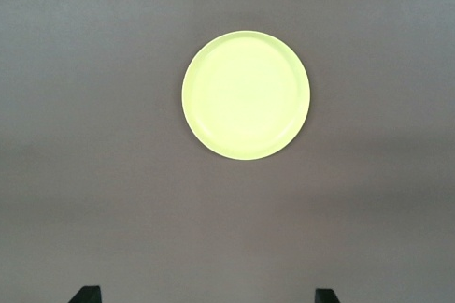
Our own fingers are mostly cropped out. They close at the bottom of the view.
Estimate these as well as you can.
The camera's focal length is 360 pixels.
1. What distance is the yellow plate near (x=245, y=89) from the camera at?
529 mm
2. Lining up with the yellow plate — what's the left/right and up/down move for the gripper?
28 mm to the right, 128 mm up
